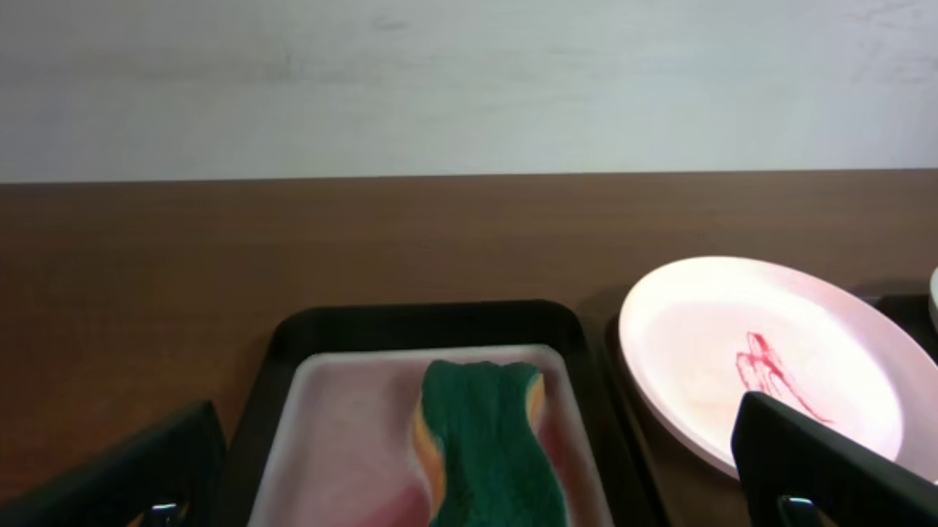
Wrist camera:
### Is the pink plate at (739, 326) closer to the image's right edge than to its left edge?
yes

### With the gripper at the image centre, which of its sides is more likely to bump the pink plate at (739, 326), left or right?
right

